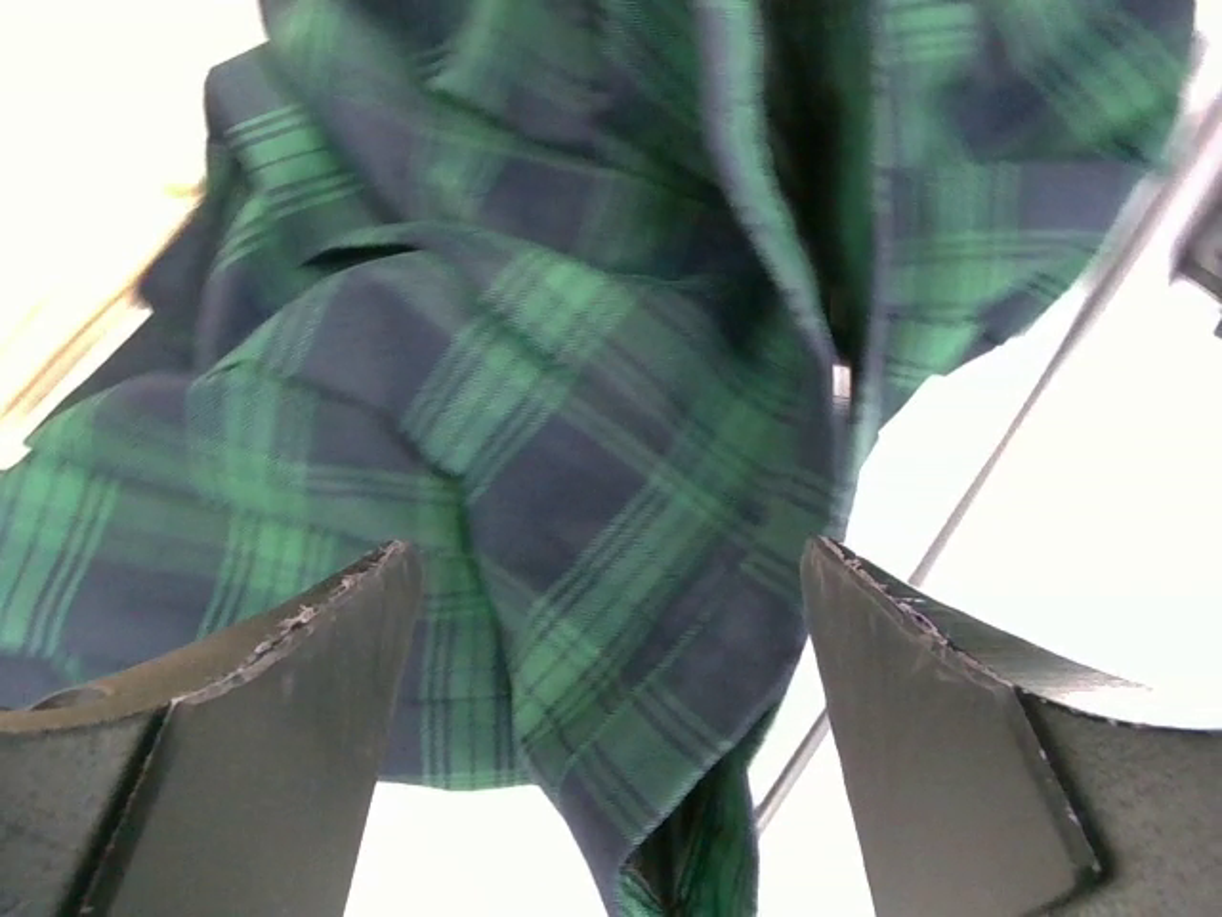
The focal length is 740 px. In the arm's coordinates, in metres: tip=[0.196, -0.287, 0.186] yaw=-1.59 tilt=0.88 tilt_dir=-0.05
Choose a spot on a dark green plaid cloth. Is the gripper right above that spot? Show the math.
Dark green plaid cloth: pixel (485, 297)
Spot straight below the gripper: (585, 516)
Gap right in the picture ≈ -0.032 m
Gap up in the picture ≈ 0.072 m
Picture right, in the arm's axes = (cos(yaw), sin(yaw)) = (cos(-1.59), sin(-1.59)) = (-0.019, -1.000)
Picture up, in the arm's axes = (-sin(yaw), cos(yaw)) = (1.000, -0.019)
Move = gap right × picture right + gap up × picture up = -0.032 × (-0.019, -1.000) + 0.072 × (1.000, -0.019) = (0.073, 0.031) m
Goal = tip + move = (0.196, -0.287) + (0.073, 0.031) = (0.269, -0.256) m
Length of the move = √(0.073² + 0.031²) = 0.079 m
Lined up (within 0.02 m)? 0.079 ≥ 0.02, so no
